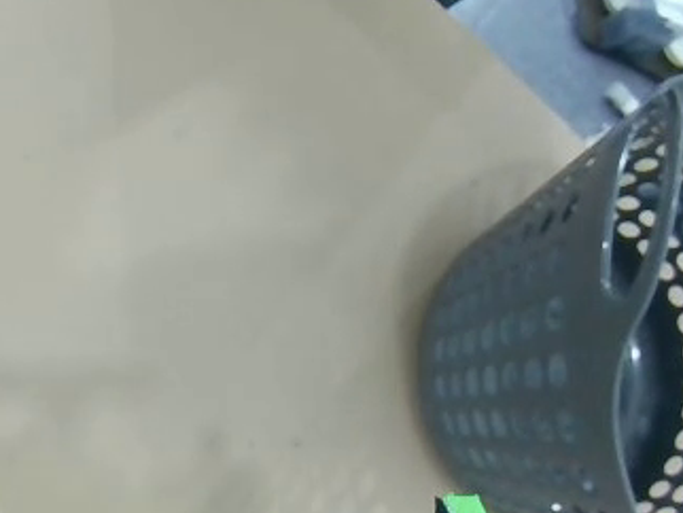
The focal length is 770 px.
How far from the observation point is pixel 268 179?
0.46m

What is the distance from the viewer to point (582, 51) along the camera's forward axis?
182.9 cm

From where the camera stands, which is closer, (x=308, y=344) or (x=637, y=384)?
(x=308, y=344)

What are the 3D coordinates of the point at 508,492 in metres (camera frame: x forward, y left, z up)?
(0.398, -0.092, -0.125)

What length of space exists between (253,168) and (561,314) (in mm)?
220

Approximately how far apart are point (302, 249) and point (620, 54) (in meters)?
1.69

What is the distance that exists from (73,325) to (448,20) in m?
0.34

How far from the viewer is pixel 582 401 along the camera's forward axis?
0.29 meters

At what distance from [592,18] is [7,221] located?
179.6 cm

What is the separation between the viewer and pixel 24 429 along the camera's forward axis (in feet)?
1.25

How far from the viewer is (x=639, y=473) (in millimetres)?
527

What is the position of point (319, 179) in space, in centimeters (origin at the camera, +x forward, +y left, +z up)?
(47.3, 1.3, 4.8)

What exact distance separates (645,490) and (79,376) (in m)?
0.40

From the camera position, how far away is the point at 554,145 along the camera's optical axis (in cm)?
54.9

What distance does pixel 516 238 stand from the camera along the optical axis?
383 mm

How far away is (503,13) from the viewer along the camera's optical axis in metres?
1.75

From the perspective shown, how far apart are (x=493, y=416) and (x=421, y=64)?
10.07 inches

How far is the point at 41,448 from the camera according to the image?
15.00 inches

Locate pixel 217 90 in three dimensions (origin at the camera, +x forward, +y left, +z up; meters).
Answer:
(0.461, 0.074, 0.103)

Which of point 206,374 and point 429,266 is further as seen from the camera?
point 429,266

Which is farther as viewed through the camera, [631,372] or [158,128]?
[631,372]
